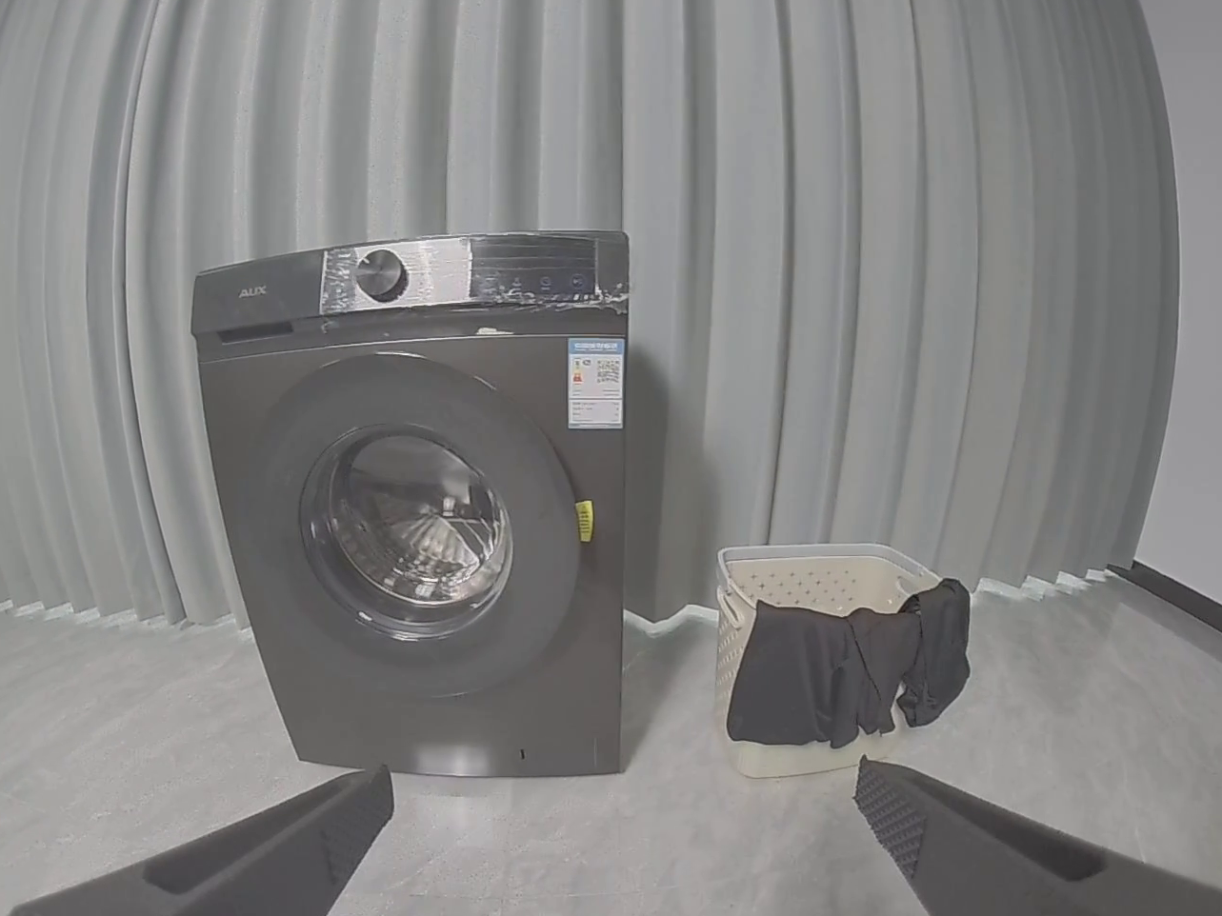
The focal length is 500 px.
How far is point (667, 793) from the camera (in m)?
0.781
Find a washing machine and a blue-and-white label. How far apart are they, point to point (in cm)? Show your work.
Washing machine: at (414, 410), depth ~ 58.7 cm
Blue-and-white label: at (598, 359), depth ~ 57.9 cm
Gap across the image ~ 23.7 cm
Depth gap = 58.7 - 57.9 = 0.8 cm
Total distance = sqrt(gap across the image**2 + depth gap**2) = sqrt(23.7**2 + 0.8**2) = 23.7 cm
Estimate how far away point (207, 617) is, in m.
1.193
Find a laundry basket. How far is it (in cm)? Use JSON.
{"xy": [820, 578], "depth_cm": 93.8}
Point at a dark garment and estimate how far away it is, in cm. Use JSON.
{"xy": [814, 679], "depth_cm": 68.2}
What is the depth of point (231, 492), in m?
0.603
